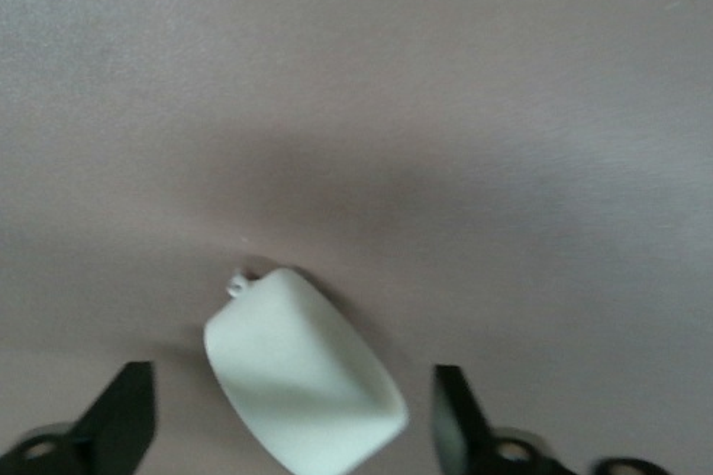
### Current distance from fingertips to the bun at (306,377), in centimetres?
1.4cm.

